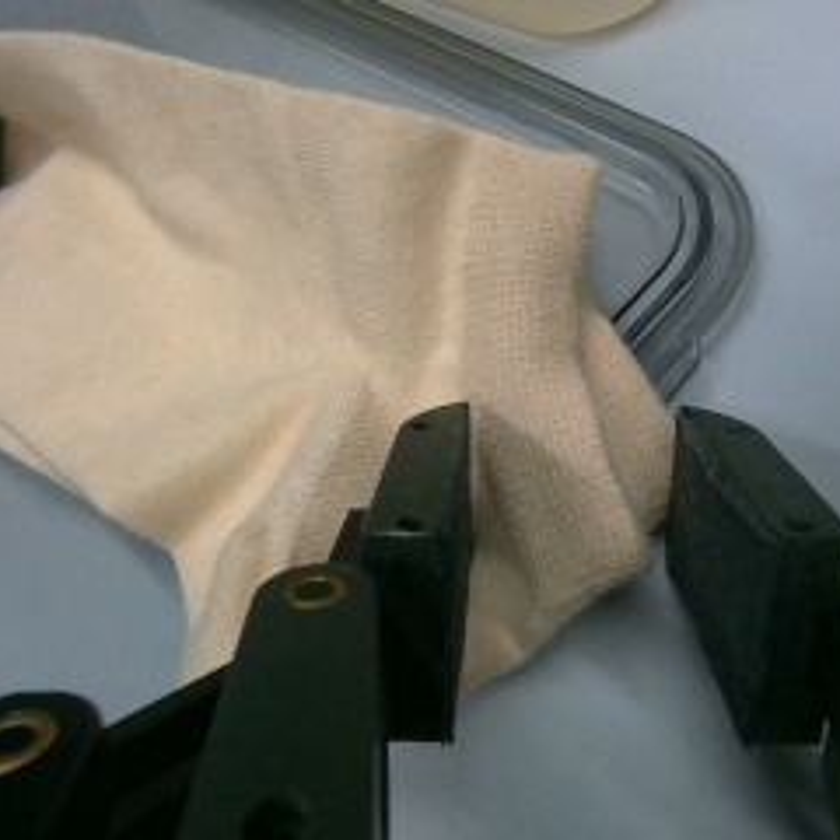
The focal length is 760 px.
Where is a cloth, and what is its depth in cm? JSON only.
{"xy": [260, 267], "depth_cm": 12.8}
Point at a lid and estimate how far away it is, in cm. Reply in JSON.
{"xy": [334, 43], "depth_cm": 18.9}
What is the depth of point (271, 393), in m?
0.111
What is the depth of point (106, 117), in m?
0.140
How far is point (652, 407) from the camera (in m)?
0.097
